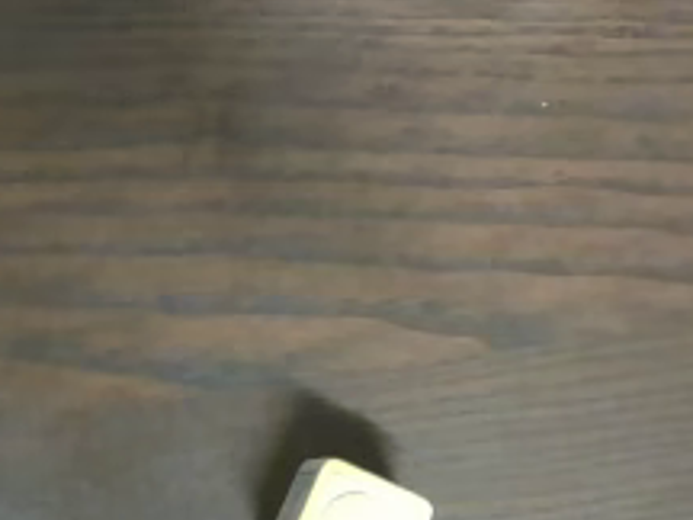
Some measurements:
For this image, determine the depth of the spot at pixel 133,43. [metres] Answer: 0.296
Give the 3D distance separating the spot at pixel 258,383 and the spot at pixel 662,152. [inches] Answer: 5.7
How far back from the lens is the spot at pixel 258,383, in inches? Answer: 11.2
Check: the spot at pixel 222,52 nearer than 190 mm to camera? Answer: No
